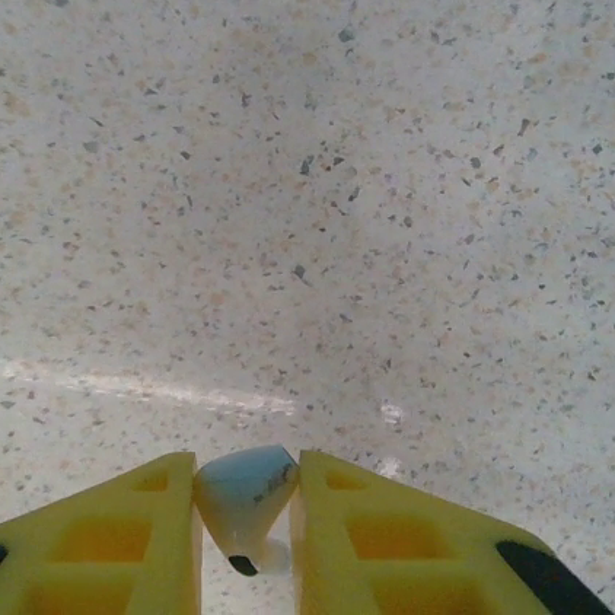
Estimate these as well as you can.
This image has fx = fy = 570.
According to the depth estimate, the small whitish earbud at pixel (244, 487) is 8 cm from the camera.
